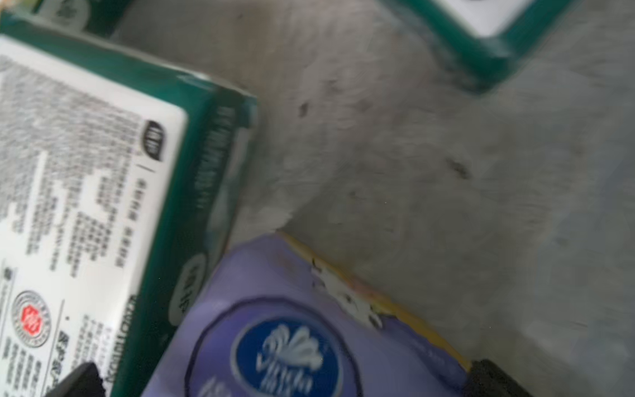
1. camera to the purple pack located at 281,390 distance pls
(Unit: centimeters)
About 9.6 centimeters
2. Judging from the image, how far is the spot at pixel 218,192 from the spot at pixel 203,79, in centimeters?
About 3.7 centimeters
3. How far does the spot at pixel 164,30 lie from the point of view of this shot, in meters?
About 0.158 meters
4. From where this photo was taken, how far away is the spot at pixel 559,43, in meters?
About 0.130 meters
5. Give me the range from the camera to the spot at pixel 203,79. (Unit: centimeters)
About 11.2 centimeters
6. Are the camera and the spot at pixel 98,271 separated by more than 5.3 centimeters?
Yes
